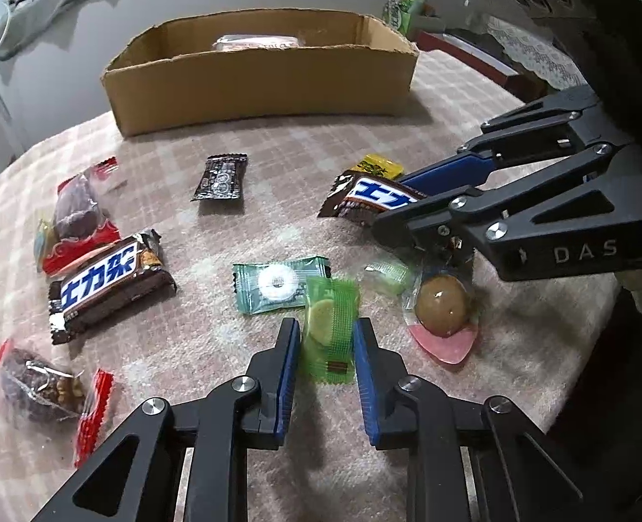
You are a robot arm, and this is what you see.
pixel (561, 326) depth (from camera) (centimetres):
13.8
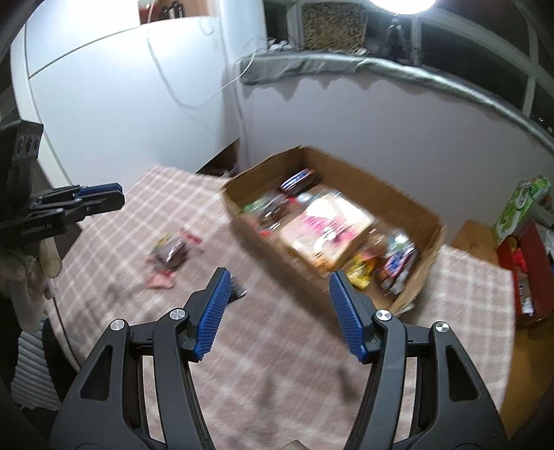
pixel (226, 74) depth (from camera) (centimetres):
62.8
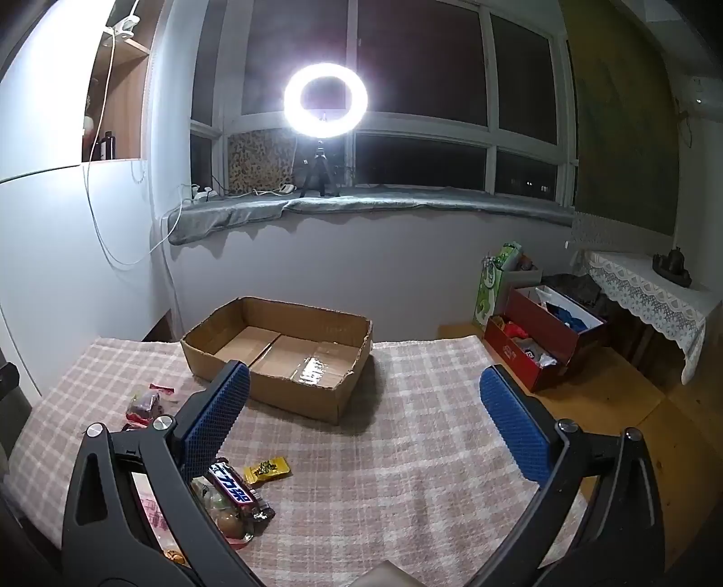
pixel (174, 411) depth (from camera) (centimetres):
29.1
